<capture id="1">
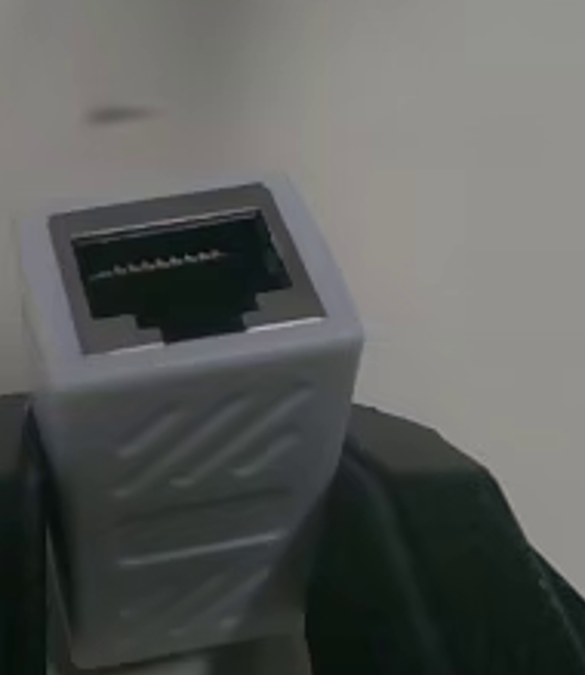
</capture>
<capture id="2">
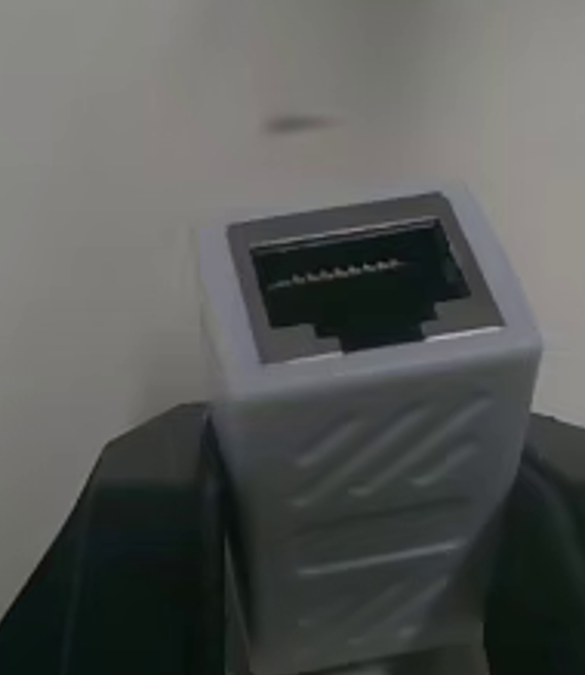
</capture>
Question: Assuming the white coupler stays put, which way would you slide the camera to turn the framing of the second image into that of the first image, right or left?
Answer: Right.

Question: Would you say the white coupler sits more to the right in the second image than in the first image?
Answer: Yes.

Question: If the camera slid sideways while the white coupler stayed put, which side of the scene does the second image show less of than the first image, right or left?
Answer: Right.

